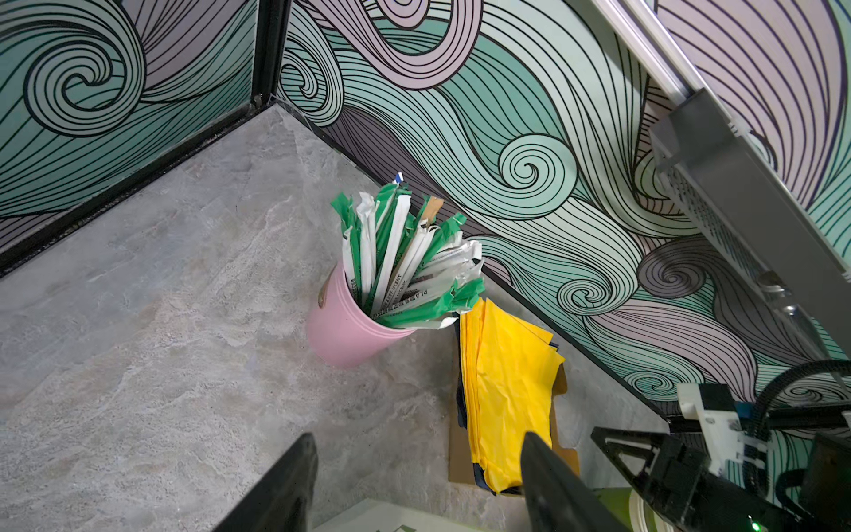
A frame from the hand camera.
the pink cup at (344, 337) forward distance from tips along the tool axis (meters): 0.193
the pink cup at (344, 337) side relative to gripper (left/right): left
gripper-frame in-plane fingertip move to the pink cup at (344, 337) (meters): 0.076 left, 0.109 down
